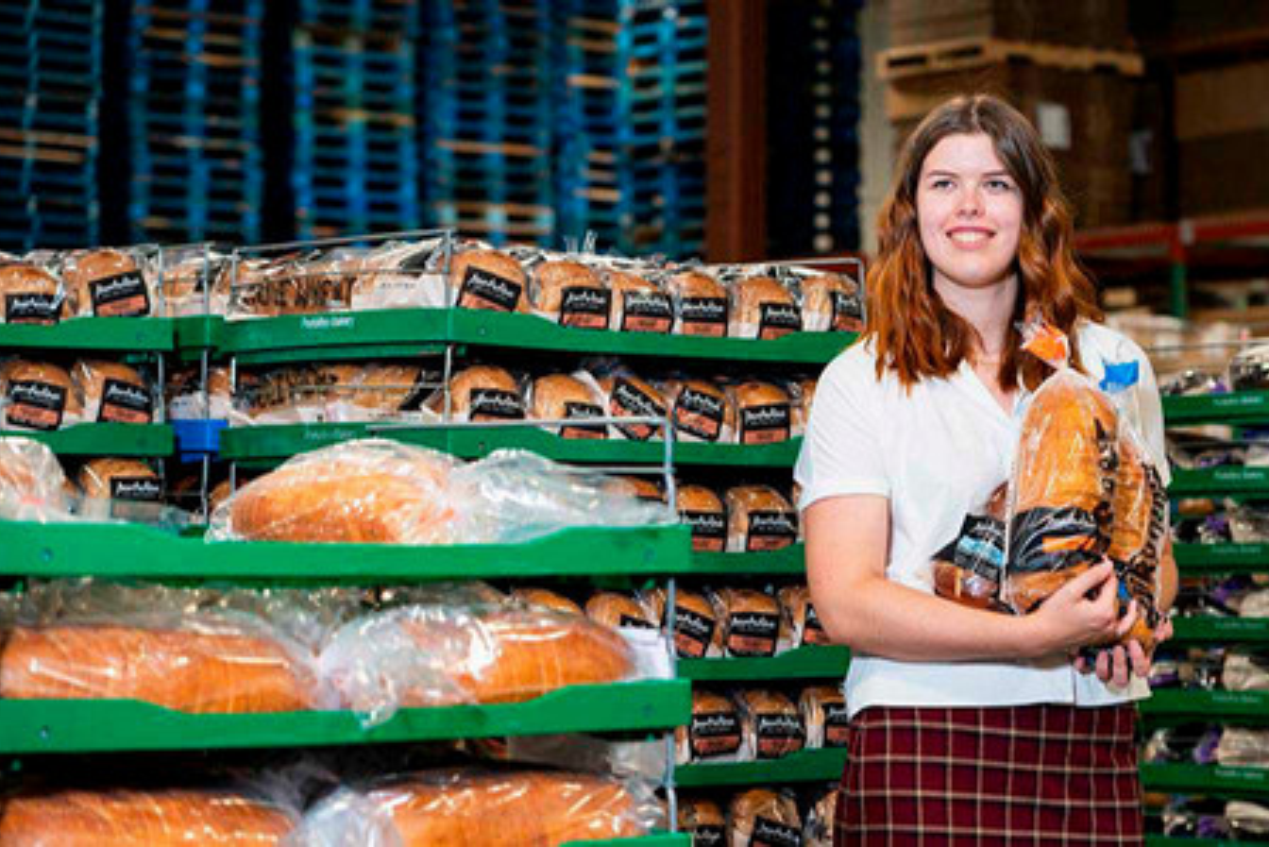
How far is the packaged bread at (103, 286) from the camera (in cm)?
456.2
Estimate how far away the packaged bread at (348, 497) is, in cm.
286.7
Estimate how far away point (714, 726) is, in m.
4.520
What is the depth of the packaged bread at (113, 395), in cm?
456.6
